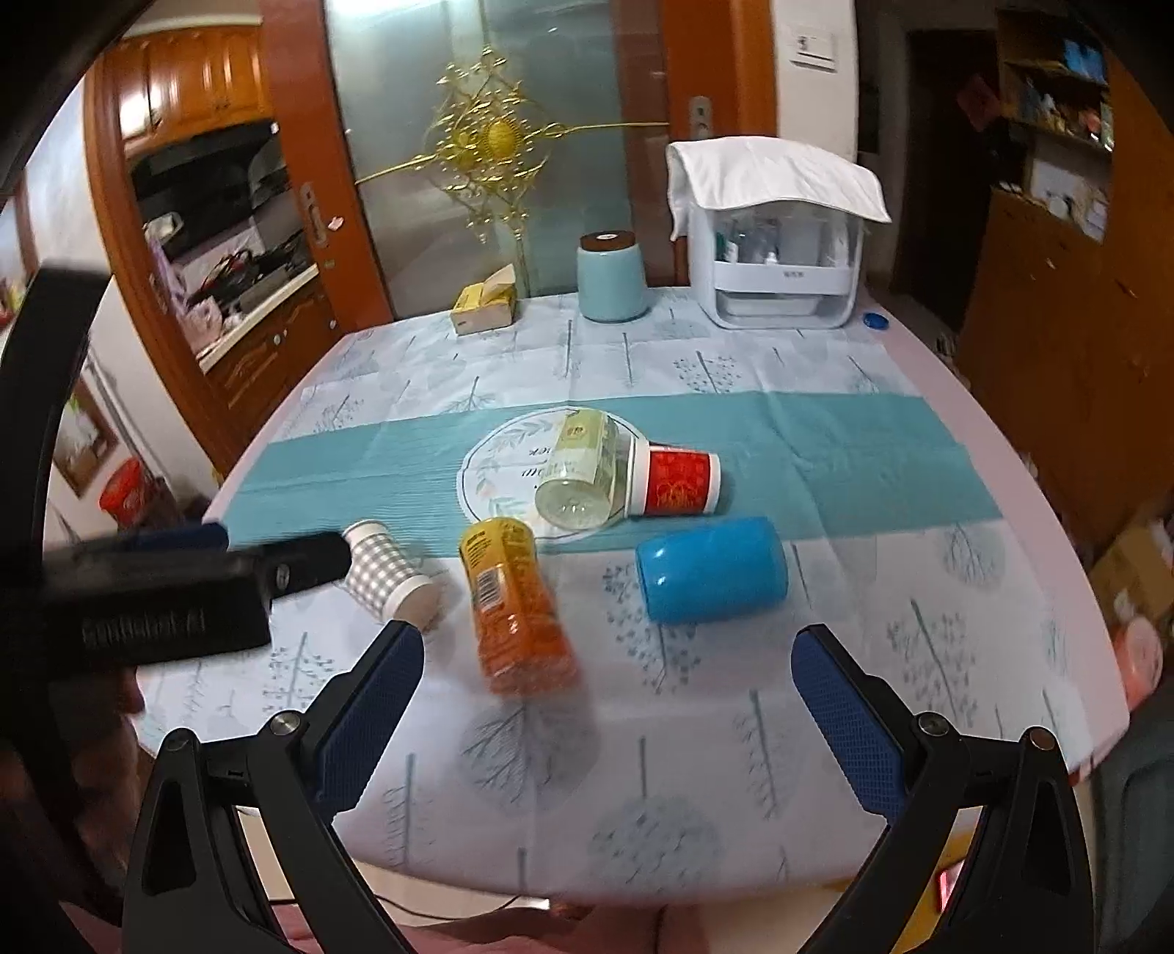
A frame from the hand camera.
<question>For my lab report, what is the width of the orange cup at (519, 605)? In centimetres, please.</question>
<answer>6.0 cm.</answer>
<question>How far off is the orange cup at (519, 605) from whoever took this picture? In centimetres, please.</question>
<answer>30.0 cm.</answer>
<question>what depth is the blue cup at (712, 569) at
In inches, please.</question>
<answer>12.3 in.</answer>
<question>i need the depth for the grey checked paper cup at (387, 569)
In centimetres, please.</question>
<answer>33.3 cm.</answer>
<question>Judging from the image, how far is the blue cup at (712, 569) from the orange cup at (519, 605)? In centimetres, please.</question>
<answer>13.7 cm.</answer>
